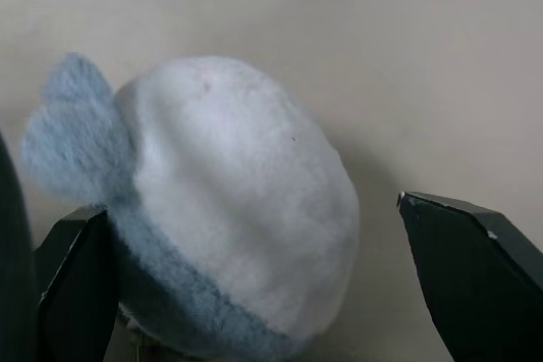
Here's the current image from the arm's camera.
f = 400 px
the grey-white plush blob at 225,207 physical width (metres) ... 0.051
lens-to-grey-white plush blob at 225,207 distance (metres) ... 0.074
